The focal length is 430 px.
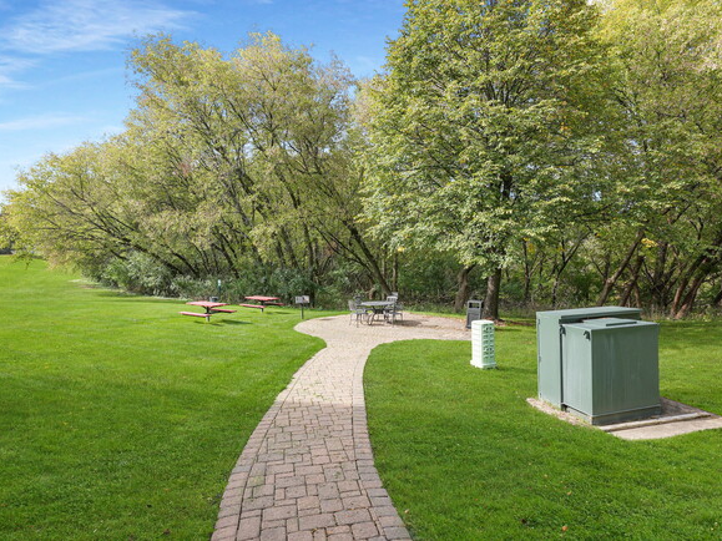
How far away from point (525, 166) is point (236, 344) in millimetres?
10129

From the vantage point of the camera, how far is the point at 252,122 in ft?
75.9

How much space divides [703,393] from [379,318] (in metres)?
11.4

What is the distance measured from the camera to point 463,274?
23524 mm

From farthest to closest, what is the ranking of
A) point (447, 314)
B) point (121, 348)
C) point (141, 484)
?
1. point (447, 314)
2. point (121, 348)
3. point (141, 484)

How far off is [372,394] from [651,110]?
595 inches

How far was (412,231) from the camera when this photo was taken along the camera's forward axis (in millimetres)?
14327

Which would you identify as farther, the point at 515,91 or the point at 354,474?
the point at 515,91

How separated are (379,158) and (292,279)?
9.70m

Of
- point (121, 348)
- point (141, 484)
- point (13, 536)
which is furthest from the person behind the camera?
point (121, 348)

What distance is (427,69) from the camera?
14655 mm

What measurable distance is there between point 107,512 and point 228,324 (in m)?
10.7

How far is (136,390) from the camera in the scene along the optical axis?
707 cm

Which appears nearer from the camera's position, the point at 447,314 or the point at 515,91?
the point at 515,91

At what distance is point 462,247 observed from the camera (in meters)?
13.2

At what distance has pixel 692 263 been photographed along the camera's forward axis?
19376 millimetres

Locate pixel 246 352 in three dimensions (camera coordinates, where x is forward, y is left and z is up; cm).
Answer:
(1023, 274, -195)

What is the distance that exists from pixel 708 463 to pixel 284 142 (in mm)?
21954

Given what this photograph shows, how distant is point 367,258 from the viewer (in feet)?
82.0

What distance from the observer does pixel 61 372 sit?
26.2 feet

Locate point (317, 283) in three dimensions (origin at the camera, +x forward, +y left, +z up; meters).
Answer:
(24.30, 2.47, -0.73)

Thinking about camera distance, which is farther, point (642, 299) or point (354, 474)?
point (642, 299)

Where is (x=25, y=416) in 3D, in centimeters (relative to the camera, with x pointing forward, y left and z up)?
(583, 457, -200)
